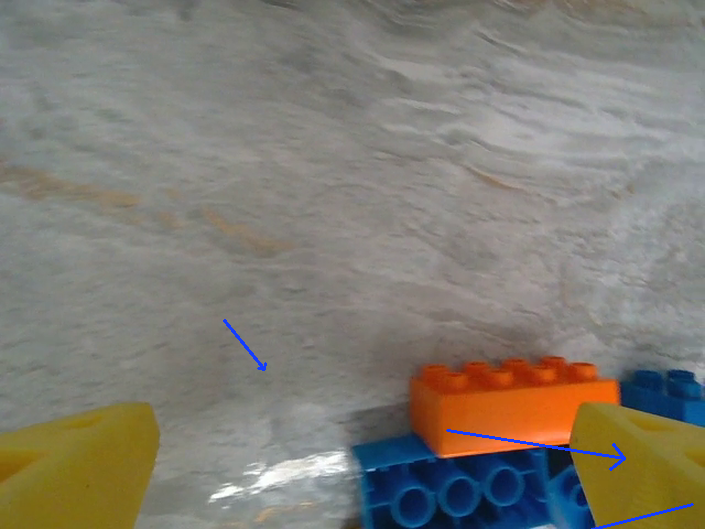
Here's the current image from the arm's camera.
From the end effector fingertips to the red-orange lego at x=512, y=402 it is 6.6 cm.
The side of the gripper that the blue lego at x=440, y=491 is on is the right.
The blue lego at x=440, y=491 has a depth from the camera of 14.1 cm.
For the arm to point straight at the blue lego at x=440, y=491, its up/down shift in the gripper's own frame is 5.6 cm down.
